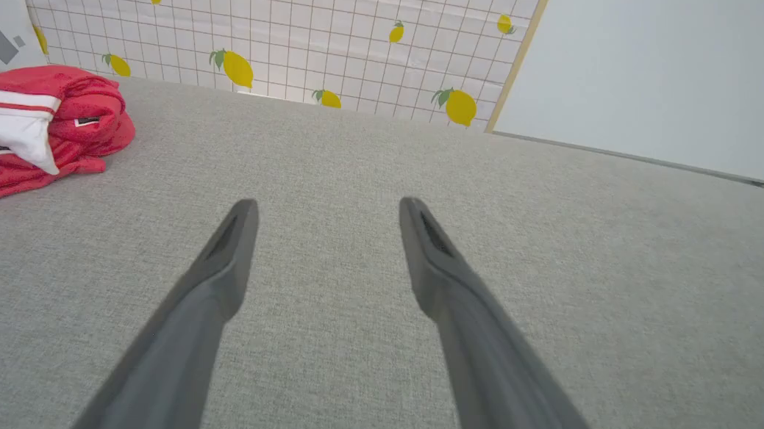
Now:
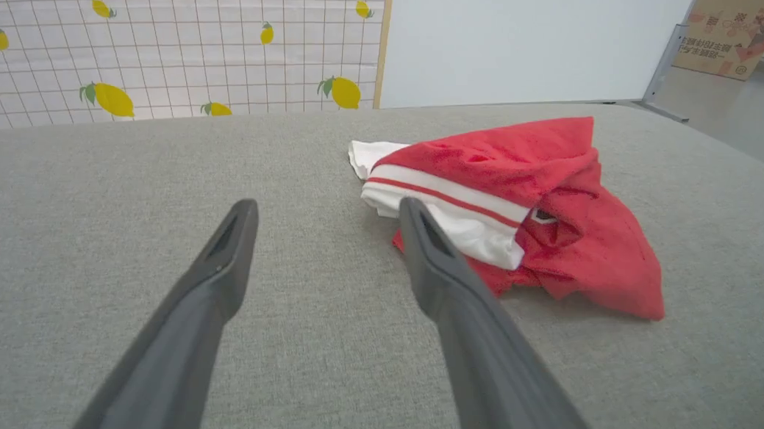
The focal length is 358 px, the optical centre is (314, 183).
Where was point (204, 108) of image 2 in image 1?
[316, 94]
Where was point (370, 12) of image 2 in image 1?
[512, 29]
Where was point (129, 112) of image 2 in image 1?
[248, 83]
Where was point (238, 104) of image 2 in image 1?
[349, 97]
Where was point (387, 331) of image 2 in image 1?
hidden
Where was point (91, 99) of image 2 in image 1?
[218, 64]
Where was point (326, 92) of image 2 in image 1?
[441, 102]
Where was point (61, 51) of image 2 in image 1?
[203, 14]
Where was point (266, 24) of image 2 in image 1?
[398, 23]
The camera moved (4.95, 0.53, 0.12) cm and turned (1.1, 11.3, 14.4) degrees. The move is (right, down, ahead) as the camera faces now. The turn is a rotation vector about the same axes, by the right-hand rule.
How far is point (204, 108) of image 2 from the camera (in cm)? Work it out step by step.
In image 1: (316, 94)
Lens distortion: small
Without the rotation = (316, 94) rotated by (-1.1, -11.3, -14.4) degrees = (223, 110)
Disparity in x = 223 - 204 = 19 px
Pixels from centre = 223 - 314 = -91 px
Depth = (focal length * move right - pixels from centre * move ahead) / disparity = (358 * 4.95 - (-91) * 0.12) / 19 = (1772.1 - (-10.92)) / 19 = 1783.02 / 19 = 93.8 cm
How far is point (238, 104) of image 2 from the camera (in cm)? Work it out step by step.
In image 1: (349, 97)
Lens distortion: small
Without the rotation = (349, 97) rotated by (-1.1, -11.3, -14.4) degrees = (257, 107)
Disparity in x = 257 - 238 = 19 px
Pixels from centre = 257 - 314 = -57 px
Depth = (focal length * move right - pixels from centre * move ahead) / disparity = (358 * 4.95 - (-57) * 0.12) / 19 = (1772.1 - (-6.84)) / 19 = 1778.94 / 19 = 93.6 cm
